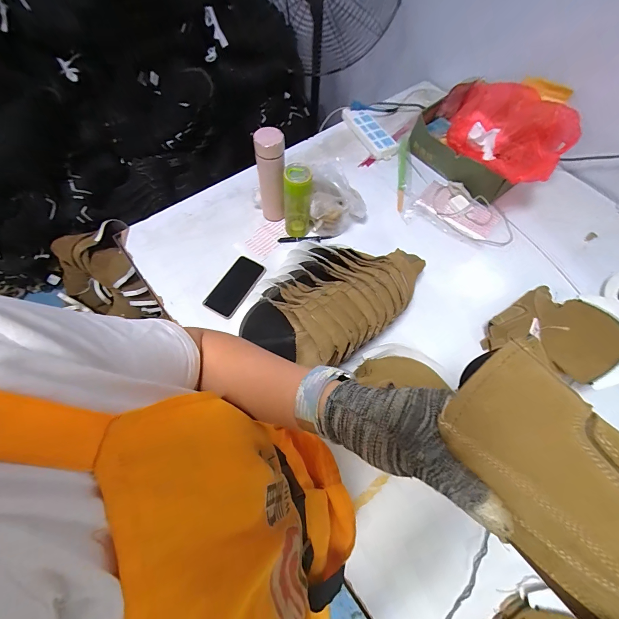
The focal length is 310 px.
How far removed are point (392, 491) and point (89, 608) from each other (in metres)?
0.575

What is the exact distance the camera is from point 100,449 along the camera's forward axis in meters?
0.174

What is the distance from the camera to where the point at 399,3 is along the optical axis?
106.9cm

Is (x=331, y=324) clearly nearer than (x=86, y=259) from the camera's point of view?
Yes

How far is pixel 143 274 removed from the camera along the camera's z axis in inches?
30.99

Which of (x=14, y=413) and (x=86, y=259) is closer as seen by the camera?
(x=14, y=413)

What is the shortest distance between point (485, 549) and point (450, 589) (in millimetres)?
92

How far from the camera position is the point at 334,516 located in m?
0.436

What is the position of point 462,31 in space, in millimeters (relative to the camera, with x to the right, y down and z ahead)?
(622, -1130, 1275)

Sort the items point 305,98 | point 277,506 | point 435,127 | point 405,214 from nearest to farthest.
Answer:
point 277,506 < point 405,214 < point 435,127 < point 305,98

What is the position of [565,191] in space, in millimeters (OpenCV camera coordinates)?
(817, -377, 1001)

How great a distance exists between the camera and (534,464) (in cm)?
17.7

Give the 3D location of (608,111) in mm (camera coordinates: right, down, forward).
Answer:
(1424, -943, 1491)

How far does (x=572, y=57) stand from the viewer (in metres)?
1.399

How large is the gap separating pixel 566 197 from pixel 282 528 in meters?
1.222

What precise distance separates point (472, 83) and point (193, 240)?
976 millimetres

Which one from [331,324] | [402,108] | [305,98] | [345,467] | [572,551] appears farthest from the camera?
[305,98]

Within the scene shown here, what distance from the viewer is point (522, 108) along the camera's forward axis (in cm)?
88.3

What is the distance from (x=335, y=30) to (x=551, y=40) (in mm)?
997

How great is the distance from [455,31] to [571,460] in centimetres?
168.8

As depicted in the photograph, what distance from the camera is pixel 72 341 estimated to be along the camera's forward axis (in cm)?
20.3

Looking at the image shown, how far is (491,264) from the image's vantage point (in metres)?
0.841

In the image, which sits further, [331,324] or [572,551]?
[331,324]
